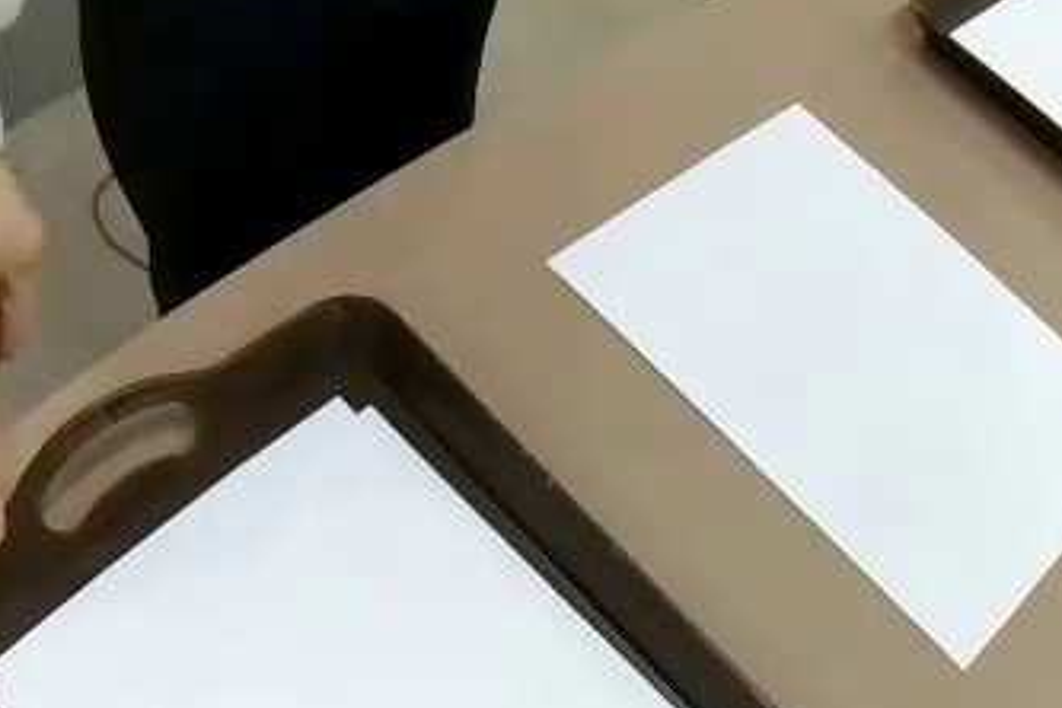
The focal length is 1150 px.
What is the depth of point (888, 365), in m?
0.614
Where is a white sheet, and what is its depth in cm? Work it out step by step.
Pixel: (865, 361)
Edge pixels: (680, 179), (1061, 551)
Apparent span = √((1061 − 680)² + (551 − 179)²) = 532 px
Real span ≈ 29.4 cm
Depth = focal length × real span ÷ apparent span = 1150 × 29.4 ÷ 532 = 63.6 cm
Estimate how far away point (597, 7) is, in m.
2.017
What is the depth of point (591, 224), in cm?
60.6
